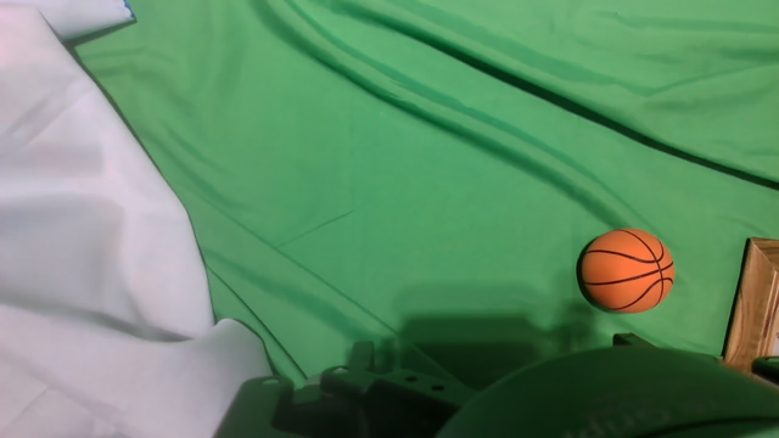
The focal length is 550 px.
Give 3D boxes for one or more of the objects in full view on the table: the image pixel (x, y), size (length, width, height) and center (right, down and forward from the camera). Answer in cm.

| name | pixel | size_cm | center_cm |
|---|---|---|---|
| orange basketball | [631, 270] | [5.6, 5.4, 5.2] | [16.4, 3.6, 39.4] |

